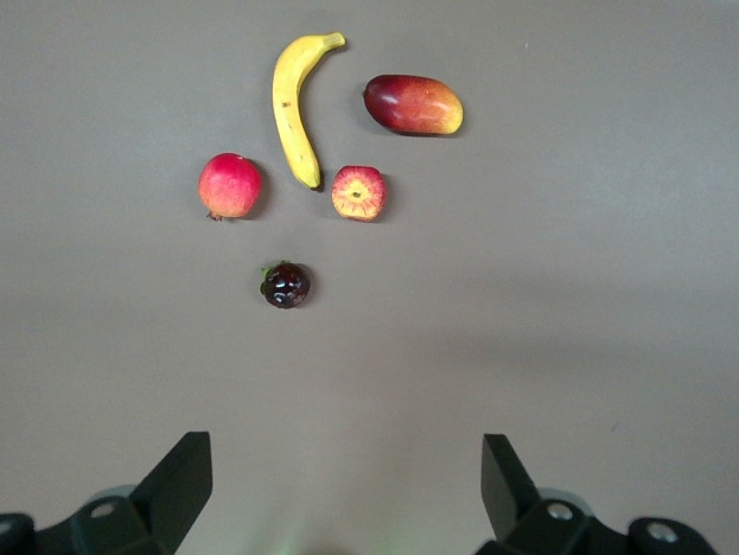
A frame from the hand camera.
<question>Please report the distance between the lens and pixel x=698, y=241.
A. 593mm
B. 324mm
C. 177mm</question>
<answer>A. 593mm</answer>
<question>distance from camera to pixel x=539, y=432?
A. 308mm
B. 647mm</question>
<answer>B. 647mm</answer>
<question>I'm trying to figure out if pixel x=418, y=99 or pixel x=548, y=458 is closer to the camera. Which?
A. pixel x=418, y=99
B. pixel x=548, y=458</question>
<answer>A. pixel x=418, y=99</answer>
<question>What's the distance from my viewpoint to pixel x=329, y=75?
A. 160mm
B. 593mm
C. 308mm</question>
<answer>B. 593mm</answer>
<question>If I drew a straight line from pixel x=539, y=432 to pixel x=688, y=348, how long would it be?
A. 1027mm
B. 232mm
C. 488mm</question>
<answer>B. 232mm</answer>
